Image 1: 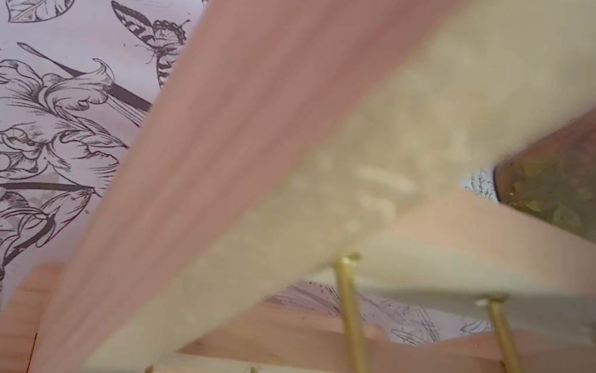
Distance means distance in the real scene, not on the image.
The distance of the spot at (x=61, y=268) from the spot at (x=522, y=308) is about 7.3 in.
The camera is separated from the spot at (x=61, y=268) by 7.1 in.
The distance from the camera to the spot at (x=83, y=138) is 8.8 in.
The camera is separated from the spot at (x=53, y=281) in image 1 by 6.8 in.
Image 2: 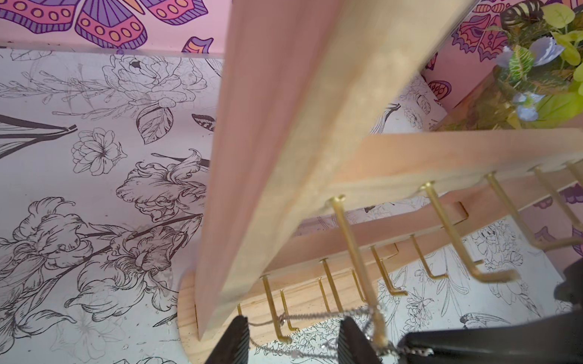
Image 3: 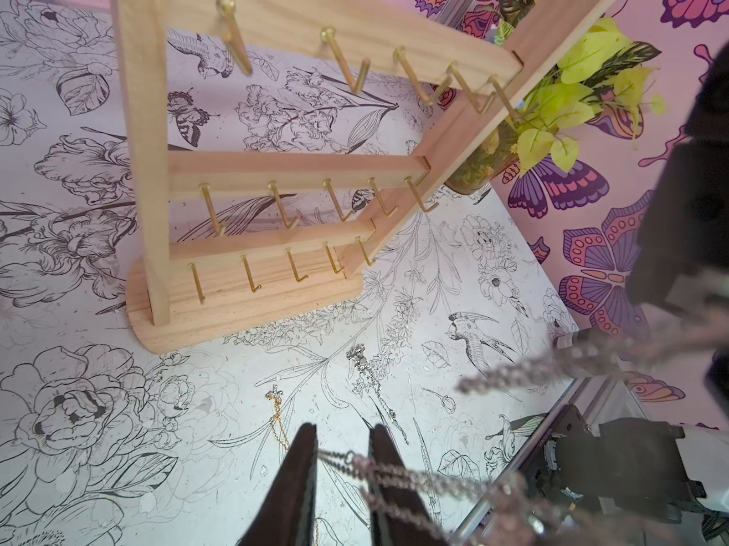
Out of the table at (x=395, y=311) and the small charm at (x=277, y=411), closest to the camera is the small charm.
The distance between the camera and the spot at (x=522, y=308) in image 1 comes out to 3.6 in.
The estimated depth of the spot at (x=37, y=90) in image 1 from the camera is 8.5 in.
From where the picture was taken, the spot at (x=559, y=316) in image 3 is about 24.2 in away.
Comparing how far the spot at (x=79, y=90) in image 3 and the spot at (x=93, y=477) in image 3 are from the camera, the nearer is the spot at (x=93, y=477) in image 3.
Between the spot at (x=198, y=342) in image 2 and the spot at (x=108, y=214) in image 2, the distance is 6.5 in.
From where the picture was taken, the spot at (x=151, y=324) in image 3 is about 10.3 in away.
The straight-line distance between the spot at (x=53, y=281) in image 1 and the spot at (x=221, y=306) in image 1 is 6.0 in.
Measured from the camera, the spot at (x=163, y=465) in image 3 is 9.4 in away.
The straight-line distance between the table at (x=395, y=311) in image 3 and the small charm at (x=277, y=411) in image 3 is 7.6 in.
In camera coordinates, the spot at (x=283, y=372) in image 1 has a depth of 5.8 in.
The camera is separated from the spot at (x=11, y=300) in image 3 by 8.9 in.
